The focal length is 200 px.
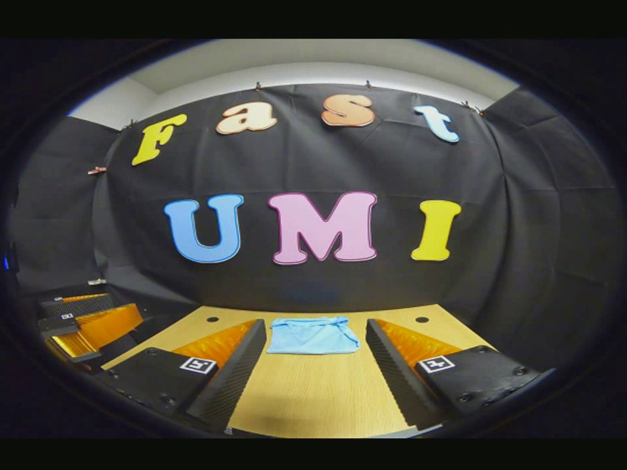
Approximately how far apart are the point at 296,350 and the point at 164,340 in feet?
1.933

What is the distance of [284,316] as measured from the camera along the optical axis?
799 millimetres

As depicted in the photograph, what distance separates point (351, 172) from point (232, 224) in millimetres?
501

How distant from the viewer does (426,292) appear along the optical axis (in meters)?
0.773

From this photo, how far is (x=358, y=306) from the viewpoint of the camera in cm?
79.2

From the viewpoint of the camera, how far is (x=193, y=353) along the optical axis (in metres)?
0.073

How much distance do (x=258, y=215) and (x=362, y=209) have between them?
381mm

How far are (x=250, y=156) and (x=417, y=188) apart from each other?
0.649 metres

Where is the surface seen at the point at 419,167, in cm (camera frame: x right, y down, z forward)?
(41.3, -31.2, 64.5)

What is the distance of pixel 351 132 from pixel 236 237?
64.5cm

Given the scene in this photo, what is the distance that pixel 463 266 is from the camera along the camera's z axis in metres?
0.726

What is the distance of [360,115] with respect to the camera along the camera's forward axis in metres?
0.623

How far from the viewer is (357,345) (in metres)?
0.566

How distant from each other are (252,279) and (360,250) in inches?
18.13

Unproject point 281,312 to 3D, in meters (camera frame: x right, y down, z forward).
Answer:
(-0.144, 0.393, 0.823)

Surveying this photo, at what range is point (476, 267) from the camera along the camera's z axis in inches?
27.29

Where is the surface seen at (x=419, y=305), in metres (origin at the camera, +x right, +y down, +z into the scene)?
(0.515, 0.372, 0.791)

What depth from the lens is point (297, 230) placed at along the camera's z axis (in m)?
0.709
